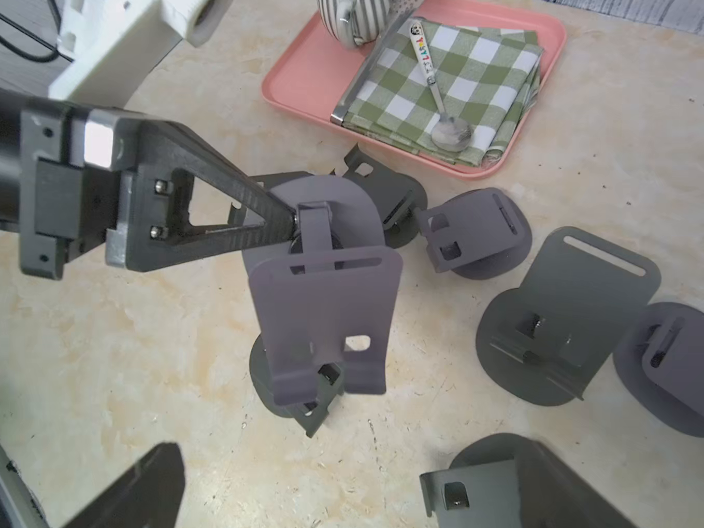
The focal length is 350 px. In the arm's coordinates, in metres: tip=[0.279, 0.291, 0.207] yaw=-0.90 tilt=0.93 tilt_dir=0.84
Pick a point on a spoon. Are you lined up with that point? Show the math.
Spoon: pixel (451, 133)
Where the gripper would land if lowered vertically: (406, 439)
Gap right in the image ~ 0.061 m
Gap up in the image ~ 0.247 m
Image right, in the arm's axes = (cos(yaw), sin(yaw)) = (cos(-0.90), sin(-0.90)) = (0.622, -0.783)
Image up, in the arm's axes = (-sin(yaw), cos(yaw)) = (0.783, 0.622)
Move = gap right * image right + gap up * image up = 0.061 * (0.622, -0.783) + 0.247 * (0.783, 0.622) = (0.231, 0.106) m
Target = tip + move = (0.279, 0.291) + (0.231, 0.106) = (0.510, 0.397) m
Distance to move = sqrt(0.231**2 + 0.106**2) = 0.254 m
Lined up (within 0.02 m)? 0.254 >= 0.02, so no
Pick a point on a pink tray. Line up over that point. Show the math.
Pink tray: pixel (306, 82)
Where the gripper would land if lowered vertically: (406, 439)
Gap right in the image ~ -0.100 m
Gap up in the image ~ 0.370 m
Image right, in the arm's axes = (cos(yaw), sin(yaw)) = (cos(-0.90), sin(-0.90)) = (0.622, -0.783)
Image up, in the arm's axes = (-sin(yaw), cos(yaw)) = (0.783, 0.622)
Move = gap right * image right + gap up * image up = -0.100 * (0.622, -0.783) + 0.370 * (0.783, 0.622) = (0.228, 0.308) m
Target = tip + move = (0.279, 0.291) + (0.228, 0.308) = (0.507, 0.599) m
Distance to move = sqrt(0.228**2 + 0.308**2) = 0.383 m
Lined up to begin with (within 0.02 m)? 0.383 >= 0.02, so no
